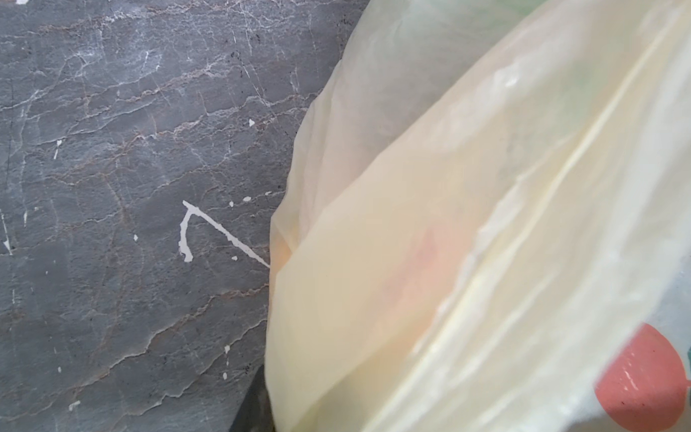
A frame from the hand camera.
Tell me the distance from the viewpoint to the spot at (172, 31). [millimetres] around 159mm
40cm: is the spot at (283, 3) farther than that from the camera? no
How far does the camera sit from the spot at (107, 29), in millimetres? around 154mm
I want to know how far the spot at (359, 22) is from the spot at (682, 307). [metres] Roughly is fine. around 0.19m
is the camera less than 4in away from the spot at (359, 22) no
